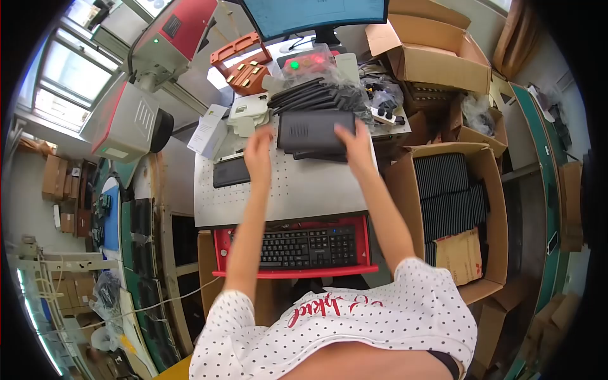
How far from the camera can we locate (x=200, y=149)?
0.589 m

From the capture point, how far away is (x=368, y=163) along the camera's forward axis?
1.132 feet

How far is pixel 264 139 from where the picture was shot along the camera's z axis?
0.357 metres

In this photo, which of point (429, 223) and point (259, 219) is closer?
point (259, 219)

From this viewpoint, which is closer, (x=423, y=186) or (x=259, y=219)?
(x=259, y=219)

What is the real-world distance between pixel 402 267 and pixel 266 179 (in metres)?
0.301

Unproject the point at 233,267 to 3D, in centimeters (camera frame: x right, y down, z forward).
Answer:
(-12.6, 13.5, 34.3)

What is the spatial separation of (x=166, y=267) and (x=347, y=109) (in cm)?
108.6

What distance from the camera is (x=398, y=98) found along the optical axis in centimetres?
79.0

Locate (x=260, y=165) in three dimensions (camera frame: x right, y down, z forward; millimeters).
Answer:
(-72, -60, 352)

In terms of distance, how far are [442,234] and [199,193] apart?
1003 millimetres

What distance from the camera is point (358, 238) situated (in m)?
0.602

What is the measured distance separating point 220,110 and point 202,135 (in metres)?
0.108

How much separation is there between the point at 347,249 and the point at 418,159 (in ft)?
1.500

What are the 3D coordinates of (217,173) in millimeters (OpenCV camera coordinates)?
(-287, -87, 634)

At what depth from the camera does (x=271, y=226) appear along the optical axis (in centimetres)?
64.6

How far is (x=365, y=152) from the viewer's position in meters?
0.343

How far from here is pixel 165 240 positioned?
82.6 cm

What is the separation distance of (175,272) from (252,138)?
90.7 centimetres

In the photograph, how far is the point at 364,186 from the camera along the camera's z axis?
36.1 cm

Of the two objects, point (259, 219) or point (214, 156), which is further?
point (214, 156)
